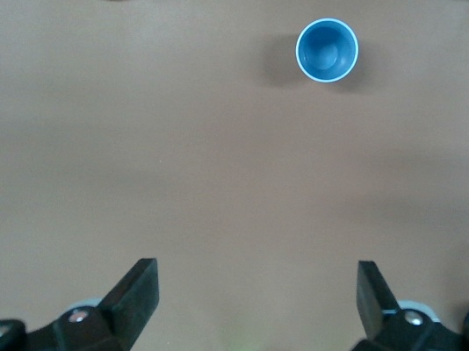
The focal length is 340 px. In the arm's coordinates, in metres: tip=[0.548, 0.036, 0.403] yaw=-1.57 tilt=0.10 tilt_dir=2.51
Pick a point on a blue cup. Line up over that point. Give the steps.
Blue cup: at (327, 45)
Spot straight below the gripper: (288, 133)
Offset right in the image ≈ 0.062 m
Offset up in the image ≈ 0.139 m
Image right, in the arm's axes = (cos(yaw), sin(yaw)) = (cos(-1.57), sin(-1.57)) = (0.001, -1.000)
Image up, in the arm's axes = (-sin(yaw), cos(yaw)) = (1.000, 0.001)
Move = offset right × image right + offset up × image up = 0.062 × (0.001, -1.000) + 0.139 × (1.000, 0.001) = (0.139, -0.062) m
Target = tip + move = (0.548, 0.036) + (0.139, -0.062) = (0.687, -0.026) m
Length of the move = √(0.139² + (-0.062)²) = 0.152 m
Lined up already (within 0.02 m)? 0.152 ≥ 0.02, so no
